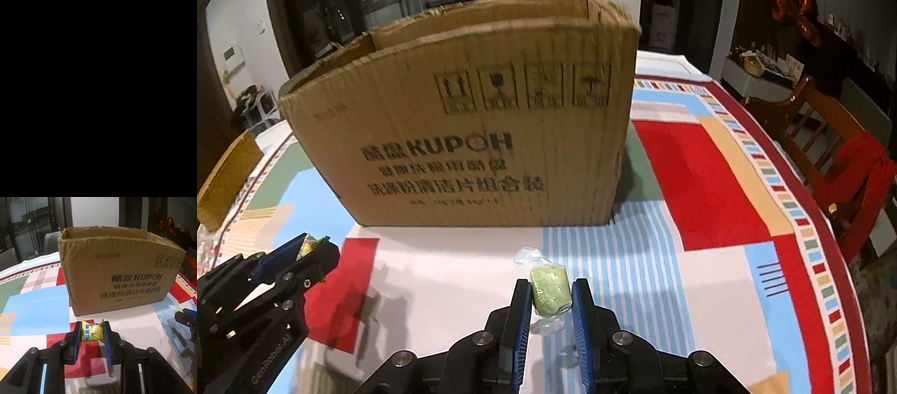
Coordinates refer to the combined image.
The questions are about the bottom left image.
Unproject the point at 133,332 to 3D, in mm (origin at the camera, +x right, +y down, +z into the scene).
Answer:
(68, 70, 171)

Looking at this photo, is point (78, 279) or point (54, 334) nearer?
point (78, 279)

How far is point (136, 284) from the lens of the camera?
0.16m

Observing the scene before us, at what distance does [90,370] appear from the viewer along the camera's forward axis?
122 millimetres

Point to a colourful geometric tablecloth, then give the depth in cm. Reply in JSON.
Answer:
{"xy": [32, 305], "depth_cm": 21.3}

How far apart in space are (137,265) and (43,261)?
0.45 m

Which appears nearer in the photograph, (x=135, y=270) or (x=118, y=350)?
(x=118, y=350)

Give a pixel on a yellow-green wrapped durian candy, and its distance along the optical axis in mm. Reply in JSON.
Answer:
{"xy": [92, 331], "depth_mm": 102}

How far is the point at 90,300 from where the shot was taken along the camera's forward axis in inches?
6.55

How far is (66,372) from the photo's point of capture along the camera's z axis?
117 mm

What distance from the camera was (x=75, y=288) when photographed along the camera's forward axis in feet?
0.46

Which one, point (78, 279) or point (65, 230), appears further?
point (65, 230)

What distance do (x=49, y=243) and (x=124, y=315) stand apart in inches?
31.16

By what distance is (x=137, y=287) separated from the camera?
0.17 metres

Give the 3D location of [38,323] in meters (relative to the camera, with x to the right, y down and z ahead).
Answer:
(-0.128, 0.059, 0.179)

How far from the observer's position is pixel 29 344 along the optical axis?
141mm

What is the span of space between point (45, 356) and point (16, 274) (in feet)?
1.59

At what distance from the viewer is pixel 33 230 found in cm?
90.0

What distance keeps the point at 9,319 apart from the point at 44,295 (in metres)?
0.13

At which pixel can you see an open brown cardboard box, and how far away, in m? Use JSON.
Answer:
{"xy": [117, 276], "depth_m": 0.141}
